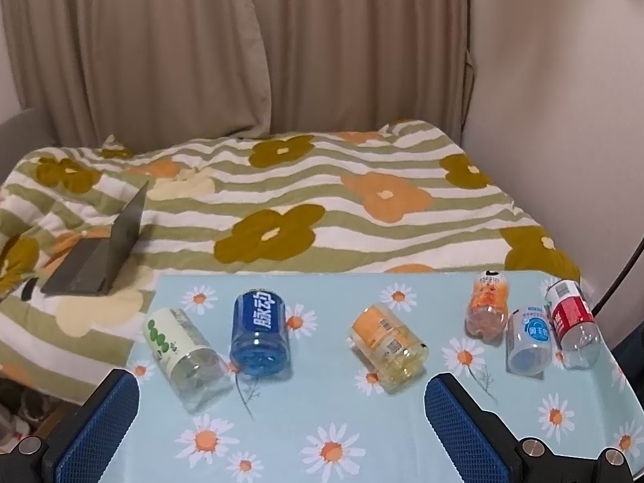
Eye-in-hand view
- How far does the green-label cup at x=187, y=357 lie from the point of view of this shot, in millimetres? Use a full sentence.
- Along the camera's viewing axis, the green-label cup at x=187, y=357 is 345 mm out.
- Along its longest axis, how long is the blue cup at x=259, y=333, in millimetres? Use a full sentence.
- Lengthwise, the blue cup at x=259, y=333 comes in at around 108 mm.
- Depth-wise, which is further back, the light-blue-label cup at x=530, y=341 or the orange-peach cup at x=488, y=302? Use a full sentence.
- Checking the light-blue-label cup at x=530, y=341 against the orange-peach cup at x=488, y=302, the farther from the camera turns out to be the orange-peach cup.
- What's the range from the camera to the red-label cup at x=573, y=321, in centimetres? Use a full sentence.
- The red-label cup at x=573, y=321 appears at a camera distance of 34.1 cm.
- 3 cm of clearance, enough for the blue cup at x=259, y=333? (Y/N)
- N.
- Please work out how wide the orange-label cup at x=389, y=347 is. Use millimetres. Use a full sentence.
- The orange-label cup at x=389, y=347 is roughly 58 mm across.
